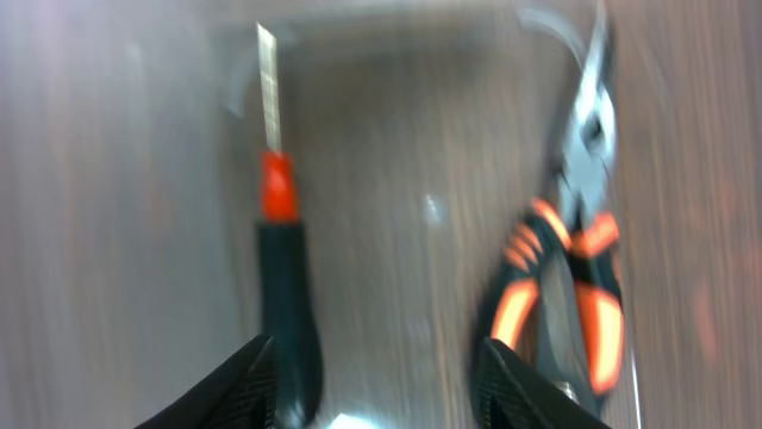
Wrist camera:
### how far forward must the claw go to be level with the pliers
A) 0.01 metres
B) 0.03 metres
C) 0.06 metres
C)

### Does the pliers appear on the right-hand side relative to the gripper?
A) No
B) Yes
B)

